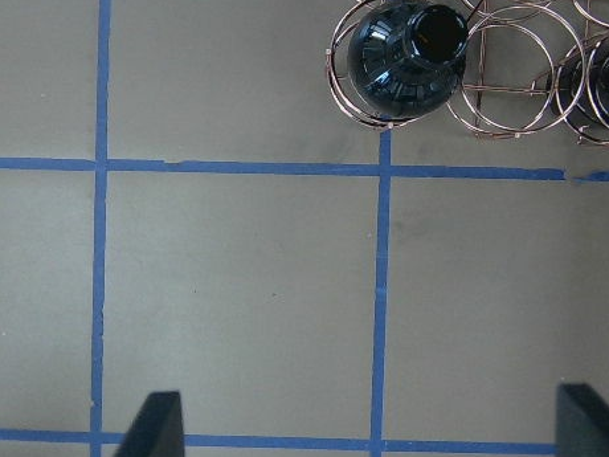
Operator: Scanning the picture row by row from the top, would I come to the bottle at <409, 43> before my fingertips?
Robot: Yes.
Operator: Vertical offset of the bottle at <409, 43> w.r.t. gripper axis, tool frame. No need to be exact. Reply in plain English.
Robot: That's 11 centimeters up, gripper frame.
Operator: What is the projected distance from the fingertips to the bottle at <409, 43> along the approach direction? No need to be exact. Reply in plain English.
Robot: 12 centimeters along the approach axis.
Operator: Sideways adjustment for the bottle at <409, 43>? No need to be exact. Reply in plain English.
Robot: Maybe 3 centimeters to the right.
